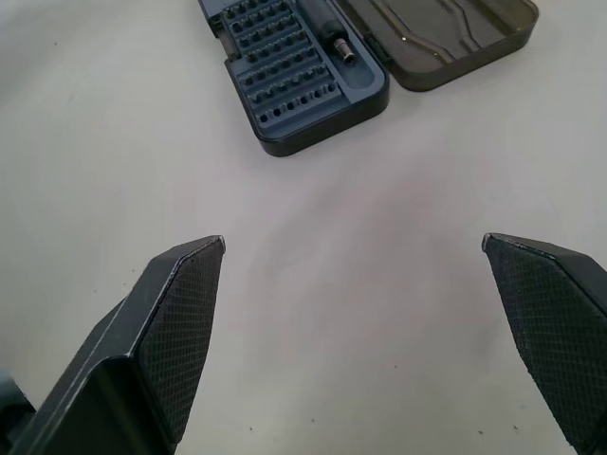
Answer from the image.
Depth to the tray at (293, 76), please. I need it in m. Return JSON.
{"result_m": 0.202}

Please report the distance between the lens and pixel (279, 122). I need it in m. Return JSON.
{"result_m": 0.192}

whats closer to the camera pixel (185, 259) or pixel (529, 36)
Return JSON.
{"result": "pixel (185, 259)"}

Determine the distance from pixel (193, 267) to the tray at (293, 76). I need it in m. Return JSON.
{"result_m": 0.154}

How far is pixel (357, 246) to pixel (324, 24) in m? Return JSON.
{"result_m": 0.134}

What is the depth value of pixel (193, 267) in m? Return JSON.
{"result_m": 0.079}

